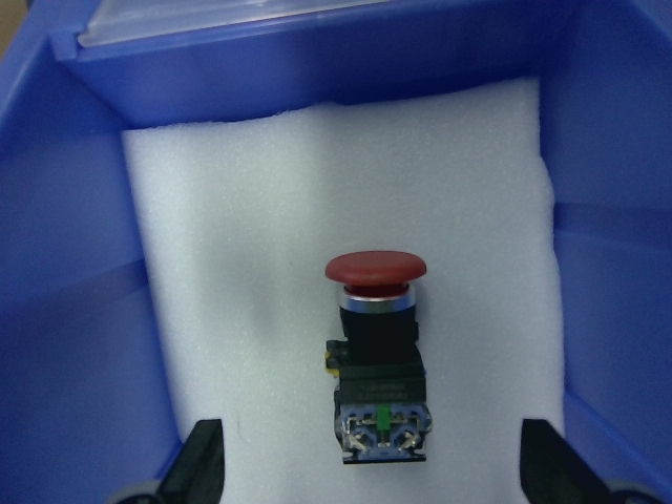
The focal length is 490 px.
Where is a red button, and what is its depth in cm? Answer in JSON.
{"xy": [370, 273], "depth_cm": 17.2}
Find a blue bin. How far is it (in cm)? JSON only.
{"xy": [87, 424], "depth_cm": 15.5}
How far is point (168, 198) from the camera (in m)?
0.20
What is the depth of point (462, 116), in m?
0.20
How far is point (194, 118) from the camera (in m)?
0.20
